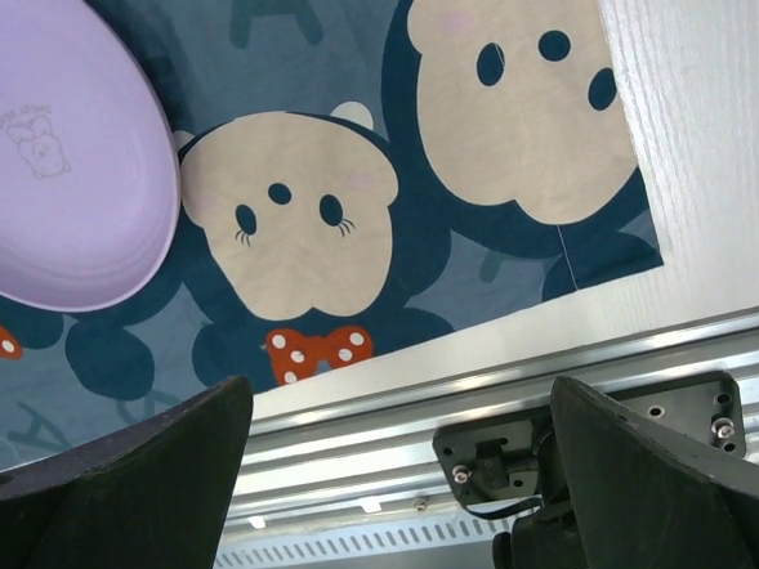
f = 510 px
Compared with the jaws, is the plate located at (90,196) on the left or the right? Reply in plain English.

From the hand's current position, the plate is to the left.

Does the TCP fall short of the plate after 100mm along its heading? Write 1 for yes and 0 for no.

1

